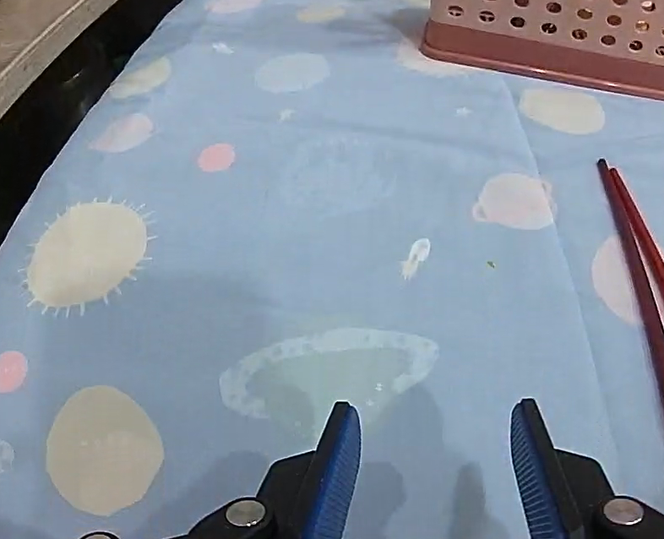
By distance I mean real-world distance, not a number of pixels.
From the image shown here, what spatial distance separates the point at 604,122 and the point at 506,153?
0.237ft

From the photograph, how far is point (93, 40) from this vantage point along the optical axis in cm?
45.4

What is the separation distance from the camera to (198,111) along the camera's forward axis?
27.4 centimetres

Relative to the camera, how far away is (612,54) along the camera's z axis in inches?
10.30

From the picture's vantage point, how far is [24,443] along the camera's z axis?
0.531ft

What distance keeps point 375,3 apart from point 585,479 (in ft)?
1.193

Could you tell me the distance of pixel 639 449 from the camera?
0.144 metres

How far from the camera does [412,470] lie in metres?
0.151

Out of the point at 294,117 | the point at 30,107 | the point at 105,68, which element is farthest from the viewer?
the point at 105,68

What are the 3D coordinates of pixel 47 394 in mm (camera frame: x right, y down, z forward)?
(-111, 46, 174)

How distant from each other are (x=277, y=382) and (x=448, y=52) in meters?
0.229

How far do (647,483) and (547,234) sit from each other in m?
0.111

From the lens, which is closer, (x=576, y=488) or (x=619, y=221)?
(x=576, y=488)

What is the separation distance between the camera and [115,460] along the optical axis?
0.519ft

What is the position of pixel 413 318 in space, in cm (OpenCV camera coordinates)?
(2.9, 1.7, 18.5)

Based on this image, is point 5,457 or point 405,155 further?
point 405,155

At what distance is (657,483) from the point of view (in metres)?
0.135

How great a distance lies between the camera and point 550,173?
22.8cm

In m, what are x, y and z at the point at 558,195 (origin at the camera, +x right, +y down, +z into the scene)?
(0.102, -0.034, 0.219)

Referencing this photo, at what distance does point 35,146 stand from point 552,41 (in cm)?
46.4

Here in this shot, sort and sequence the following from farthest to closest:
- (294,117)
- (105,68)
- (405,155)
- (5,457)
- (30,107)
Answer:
(105,68) → (30,107) → (294,117) → (405,155) → (5,457)

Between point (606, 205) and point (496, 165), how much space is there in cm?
5.6
